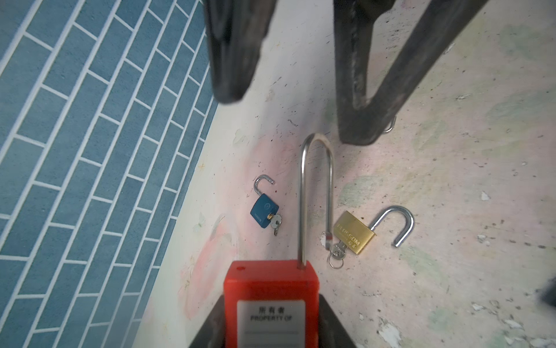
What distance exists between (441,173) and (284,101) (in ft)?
0.857

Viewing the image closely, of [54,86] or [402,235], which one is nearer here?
[402,235]

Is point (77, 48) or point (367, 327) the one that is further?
point (77, 48)

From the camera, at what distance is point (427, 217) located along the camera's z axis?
172mm

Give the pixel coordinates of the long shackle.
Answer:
[316,168]

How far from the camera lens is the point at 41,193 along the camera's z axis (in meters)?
0.355

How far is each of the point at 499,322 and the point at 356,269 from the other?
94 millimetres

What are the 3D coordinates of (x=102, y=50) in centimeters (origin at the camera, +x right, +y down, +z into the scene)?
(-33.8, -26.5, 39.5)

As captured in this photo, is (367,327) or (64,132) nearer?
(367,327)

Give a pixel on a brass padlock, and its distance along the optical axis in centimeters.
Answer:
(354,231), 19.8 centimeters

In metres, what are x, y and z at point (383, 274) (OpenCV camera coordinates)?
(0.105, 0.073, 0.180)

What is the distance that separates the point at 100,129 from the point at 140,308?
406 millimetres

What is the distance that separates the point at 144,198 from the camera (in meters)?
0.473

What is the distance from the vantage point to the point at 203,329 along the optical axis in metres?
0.072

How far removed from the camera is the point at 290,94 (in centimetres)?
34.9

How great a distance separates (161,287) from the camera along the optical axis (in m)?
0.447

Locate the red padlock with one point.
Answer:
[270,289]

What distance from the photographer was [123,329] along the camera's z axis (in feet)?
1.541

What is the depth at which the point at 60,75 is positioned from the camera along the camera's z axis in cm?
35.8

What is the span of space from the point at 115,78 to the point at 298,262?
20.99 inches
